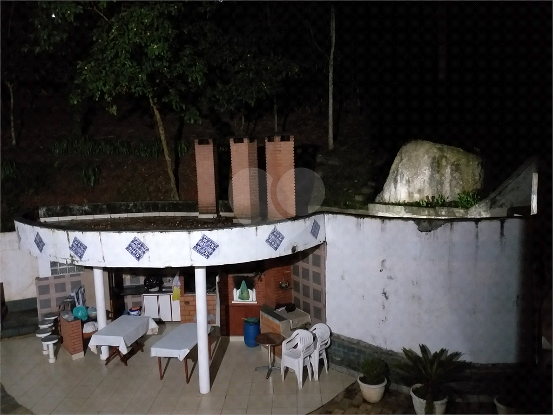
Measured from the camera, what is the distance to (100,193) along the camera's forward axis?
1598 centimetres

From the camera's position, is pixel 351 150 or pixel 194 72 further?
pixel 351 150

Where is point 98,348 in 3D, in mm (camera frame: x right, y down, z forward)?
(-4126, 3252, 10172)

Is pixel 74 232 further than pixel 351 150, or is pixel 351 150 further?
pixel 351 150

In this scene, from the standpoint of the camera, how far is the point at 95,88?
457 inches

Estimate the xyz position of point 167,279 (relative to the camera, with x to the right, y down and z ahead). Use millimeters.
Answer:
(-2995, 1984, 12109)

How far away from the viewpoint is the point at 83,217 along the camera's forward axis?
11.7 metres

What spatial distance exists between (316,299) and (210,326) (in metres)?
3.04

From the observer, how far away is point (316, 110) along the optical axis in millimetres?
19797

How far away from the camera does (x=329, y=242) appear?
29.3ft

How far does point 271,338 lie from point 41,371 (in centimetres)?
506

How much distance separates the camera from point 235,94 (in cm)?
1366

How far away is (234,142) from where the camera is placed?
9180mm

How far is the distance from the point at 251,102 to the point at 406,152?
5.61 meters

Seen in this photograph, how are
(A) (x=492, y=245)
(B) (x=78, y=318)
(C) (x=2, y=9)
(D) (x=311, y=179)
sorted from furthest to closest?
1. (C) (x=2, y=9)
2. (D) (x=311, y=179)
3. (B) (x=78, y=318)
4. (A) (x=492, y=245)

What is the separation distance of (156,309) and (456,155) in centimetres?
831

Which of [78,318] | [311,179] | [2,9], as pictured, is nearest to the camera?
[78,318]

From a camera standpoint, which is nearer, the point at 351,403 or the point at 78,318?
the point at 351,403

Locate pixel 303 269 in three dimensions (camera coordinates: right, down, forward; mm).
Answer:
(597, 1392, 9820)

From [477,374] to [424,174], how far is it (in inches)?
161

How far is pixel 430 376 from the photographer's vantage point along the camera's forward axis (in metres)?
7.39

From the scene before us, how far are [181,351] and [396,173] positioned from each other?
5.96 meters

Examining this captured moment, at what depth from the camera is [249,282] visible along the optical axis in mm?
10523
